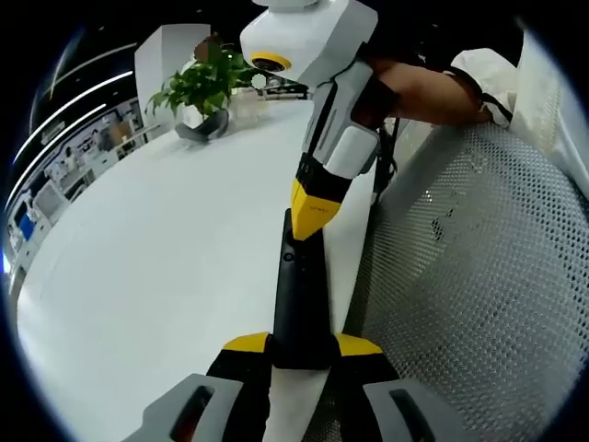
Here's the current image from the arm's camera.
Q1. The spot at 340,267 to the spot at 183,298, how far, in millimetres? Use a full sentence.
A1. A string stretched from the spot at 340,267 to the spot at 183,298 would measure 145 mm.

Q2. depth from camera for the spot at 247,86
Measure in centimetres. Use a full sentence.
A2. The camera is separated from the spot at 247,86 by 46.7 cm.

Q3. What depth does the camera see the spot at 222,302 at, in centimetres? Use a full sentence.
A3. Seen from the camera, the spot at 222,302 lies at a depth of 14.5 cm.

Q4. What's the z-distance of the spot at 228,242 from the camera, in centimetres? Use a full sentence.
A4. The spot at 228,242 has a depth from the camera of 19.3 cm.

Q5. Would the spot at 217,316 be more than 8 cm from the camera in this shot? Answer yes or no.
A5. Yes.

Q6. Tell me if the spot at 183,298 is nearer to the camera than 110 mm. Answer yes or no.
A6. No.

